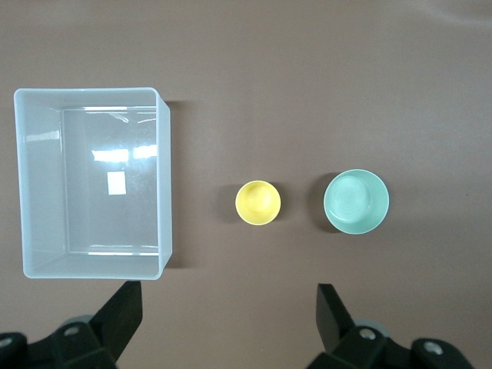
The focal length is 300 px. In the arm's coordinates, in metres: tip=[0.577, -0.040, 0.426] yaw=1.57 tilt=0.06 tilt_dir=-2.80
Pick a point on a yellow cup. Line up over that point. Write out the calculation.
Yellow cup: at (257, 203)
Where the gripper would land: (247, 216)
Gap right in the picture: about 0.019 m
Gap up in the picture: about 0.019 m
Picture right, in the arm's axes = (cos(yaw), sin(yaw)) = (cos(1.57), sin(1.57)) = (0.001, 1.000)
Picture up, in the arm's axes = (-sin(yaw), cos(yaw)) = (-1.000, 0.001)
Move = gap right * picture right + gap up * picture up = 0.019 * (0.001, 1.000) + 0.019 * (-1.000, 0.001) = (-0.019, 0.019) m
Target = tip + move = (0.577, -0.040) + (-0.019, 0.019) = (0.558, -0.021) m
Distance to move = sqrt((-0.019)^2 + 0.019^2) = 0.027 m
Lined up to begin with (within 0.02 m)? 0.027 >= 0.02, so no
